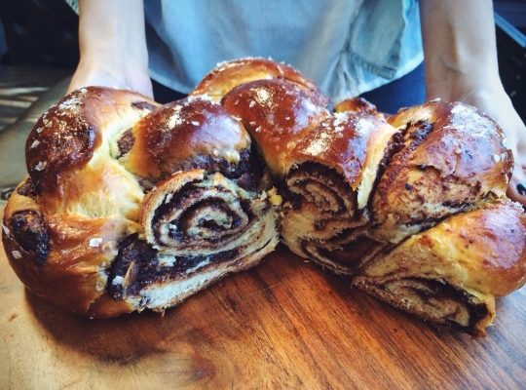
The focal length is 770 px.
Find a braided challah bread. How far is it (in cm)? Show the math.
Pixel: (135, 202)
Edges: (5, 225), (262, 180)
Size in pixels = √((262 - 5)² + (225 - 180)²) = 261 px
Physical size ≈ 17.0 cm
Distance from the camera = focal length × physical size / size in pixels = 770 × 17.0 / 261 = 50.2 cm
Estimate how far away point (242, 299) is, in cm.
53.2
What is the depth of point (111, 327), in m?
0.513
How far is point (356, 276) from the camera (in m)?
0.537
